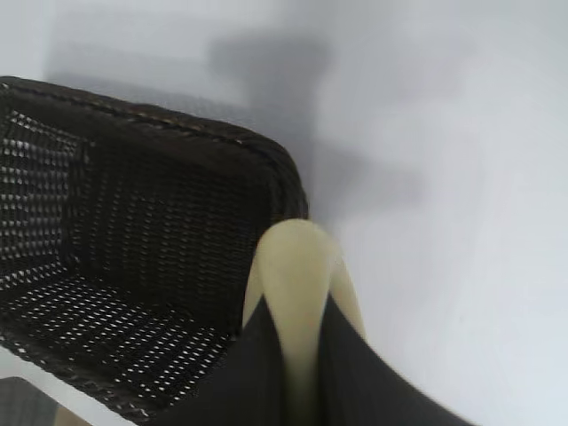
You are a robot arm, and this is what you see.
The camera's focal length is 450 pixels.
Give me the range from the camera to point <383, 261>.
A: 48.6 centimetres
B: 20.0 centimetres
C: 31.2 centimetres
C
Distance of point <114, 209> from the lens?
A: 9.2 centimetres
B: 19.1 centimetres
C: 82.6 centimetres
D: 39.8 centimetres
D
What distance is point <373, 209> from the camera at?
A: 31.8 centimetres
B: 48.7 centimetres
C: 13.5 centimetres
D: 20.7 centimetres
A
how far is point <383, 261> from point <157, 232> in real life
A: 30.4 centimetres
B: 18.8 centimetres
B
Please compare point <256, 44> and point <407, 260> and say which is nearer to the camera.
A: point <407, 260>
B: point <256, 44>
A
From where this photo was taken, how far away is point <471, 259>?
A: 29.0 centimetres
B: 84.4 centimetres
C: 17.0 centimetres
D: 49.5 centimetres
A
